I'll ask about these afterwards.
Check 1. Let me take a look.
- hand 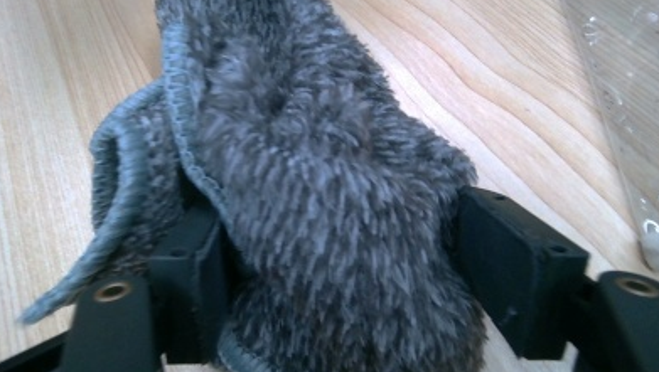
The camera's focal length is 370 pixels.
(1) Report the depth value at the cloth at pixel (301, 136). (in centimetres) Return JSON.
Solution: {"answer_cm": 8.2}
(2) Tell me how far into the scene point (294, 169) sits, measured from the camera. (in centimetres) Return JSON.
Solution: {"answer_cm": 7.4}
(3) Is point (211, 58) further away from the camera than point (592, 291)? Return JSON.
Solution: {"answer": true}
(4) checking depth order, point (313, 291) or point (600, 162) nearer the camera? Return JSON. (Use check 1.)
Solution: {"answer": "point (313, 291)"}
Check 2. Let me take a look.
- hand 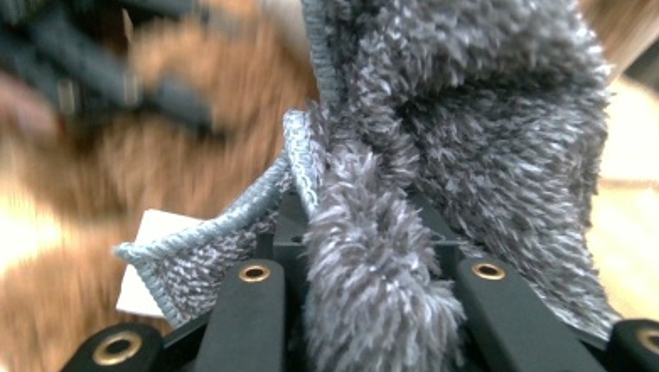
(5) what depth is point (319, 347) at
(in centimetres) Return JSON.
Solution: {"answer_cm": 6.4}
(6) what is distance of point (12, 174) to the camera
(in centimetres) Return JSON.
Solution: {"answer_cm": 21.5}
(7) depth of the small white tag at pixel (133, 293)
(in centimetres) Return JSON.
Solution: {"answer_cm": 17.6}
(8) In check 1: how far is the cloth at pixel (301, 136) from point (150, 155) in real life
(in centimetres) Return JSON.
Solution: {"answer_cm": 3.7}
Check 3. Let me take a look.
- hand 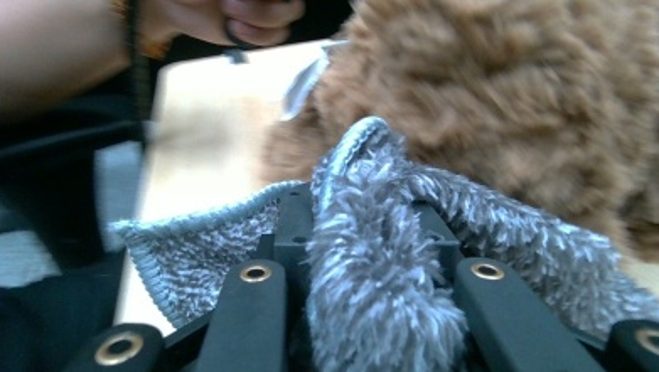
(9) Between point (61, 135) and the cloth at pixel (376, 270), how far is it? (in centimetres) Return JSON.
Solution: {"answer_cm": 33.9}
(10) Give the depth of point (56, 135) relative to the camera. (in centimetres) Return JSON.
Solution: {"answer_cm": 30.3}
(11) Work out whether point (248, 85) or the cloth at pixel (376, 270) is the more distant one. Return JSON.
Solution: {"answer": "point (248, 85)"}
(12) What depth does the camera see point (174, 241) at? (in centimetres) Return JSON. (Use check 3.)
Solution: {"answer_cm": 12.0}
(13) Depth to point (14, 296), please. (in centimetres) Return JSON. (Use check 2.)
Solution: {"answer_cm": 17.0}
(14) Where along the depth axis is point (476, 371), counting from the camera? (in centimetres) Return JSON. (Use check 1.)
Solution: {"answer_cm": 8.0}
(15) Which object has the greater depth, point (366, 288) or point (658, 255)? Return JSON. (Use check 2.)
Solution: {"answer": "point (658, 255)"}
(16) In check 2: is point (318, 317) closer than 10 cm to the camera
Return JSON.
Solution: {"answer": true}
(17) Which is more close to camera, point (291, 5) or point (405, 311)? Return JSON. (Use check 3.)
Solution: {"answer": "point (405, 311)"}
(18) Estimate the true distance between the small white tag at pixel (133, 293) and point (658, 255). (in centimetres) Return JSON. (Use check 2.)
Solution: {"answer_cm": 30.9}
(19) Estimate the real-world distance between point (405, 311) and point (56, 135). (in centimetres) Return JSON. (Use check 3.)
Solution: {"answer_cm": 34.9}
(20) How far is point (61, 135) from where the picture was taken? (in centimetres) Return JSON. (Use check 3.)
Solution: {"answer_cm": 30.4}
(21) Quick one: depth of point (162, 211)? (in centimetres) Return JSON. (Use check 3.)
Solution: {"answer_cm": 24.5}
